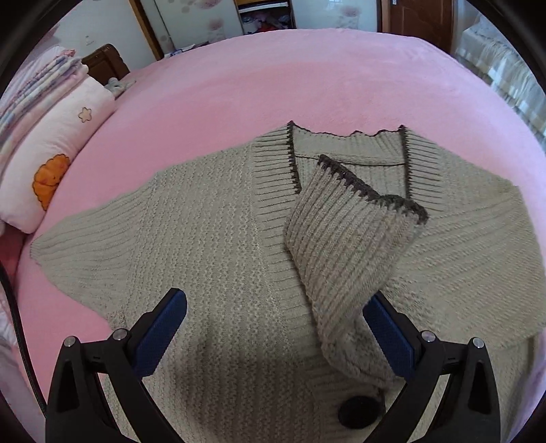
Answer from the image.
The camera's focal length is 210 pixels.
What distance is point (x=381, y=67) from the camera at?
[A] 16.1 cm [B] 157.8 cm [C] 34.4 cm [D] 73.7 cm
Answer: C
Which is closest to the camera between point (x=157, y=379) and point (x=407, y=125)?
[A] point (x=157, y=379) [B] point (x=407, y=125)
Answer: A
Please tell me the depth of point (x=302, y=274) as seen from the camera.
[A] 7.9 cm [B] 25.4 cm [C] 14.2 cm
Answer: C
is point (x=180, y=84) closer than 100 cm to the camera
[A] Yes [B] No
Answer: A
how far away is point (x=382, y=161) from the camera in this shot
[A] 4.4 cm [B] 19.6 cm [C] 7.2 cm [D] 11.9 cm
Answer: B
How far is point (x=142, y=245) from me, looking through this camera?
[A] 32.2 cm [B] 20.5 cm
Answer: B
